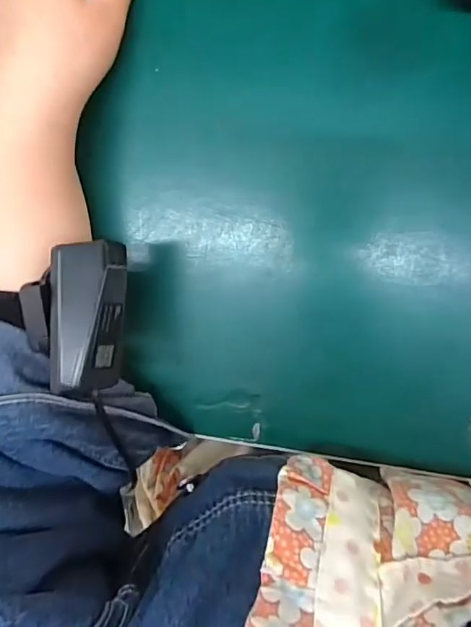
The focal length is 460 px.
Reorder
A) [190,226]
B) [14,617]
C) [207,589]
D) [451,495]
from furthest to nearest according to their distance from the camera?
[190,226] → [451,495] → [207,589] → [14,617]

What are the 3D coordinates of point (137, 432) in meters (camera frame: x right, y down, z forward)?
(-0.053, 0.061, 0.265)

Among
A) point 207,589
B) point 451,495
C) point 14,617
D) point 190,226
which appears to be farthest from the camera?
point 190,226

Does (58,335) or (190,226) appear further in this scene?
(190,226)

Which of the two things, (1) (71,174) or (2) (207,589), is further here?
(1) (71,174)

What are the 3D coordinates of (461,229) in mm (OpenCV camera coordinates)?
(193, -76, 377)

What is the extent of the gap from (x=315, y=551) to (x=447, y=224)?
28.7 centimetres

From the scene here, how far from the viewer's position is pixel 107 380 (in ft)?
0.766

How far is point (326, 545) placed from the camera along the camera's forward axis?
218 mm

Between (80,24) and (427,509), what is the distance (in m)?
0.306

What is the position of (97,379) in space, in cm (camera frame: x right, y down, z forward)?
(-6.5, 2.8, 22.8)

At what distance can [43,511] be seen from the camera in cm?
23.9

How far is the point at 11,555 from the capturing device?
0.710 ft

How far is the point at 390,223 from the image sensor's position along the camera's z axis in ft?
1.318

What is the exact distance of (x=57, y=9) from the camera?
8.73 inches

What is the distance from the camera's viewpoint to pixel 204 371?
32.7 centimetres

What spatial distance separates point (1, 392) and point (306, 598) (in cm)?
16.0

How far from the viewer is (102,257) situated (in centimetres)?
21.8

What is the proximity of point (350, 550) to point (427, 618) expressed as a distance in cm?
3.6

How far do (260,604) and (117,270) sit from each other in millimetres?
154

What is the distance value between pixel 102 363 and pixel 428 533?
0.562 feet

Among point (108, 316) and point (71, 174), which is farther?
point (71, 174)

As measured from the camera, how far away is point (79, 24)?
23.0 cm
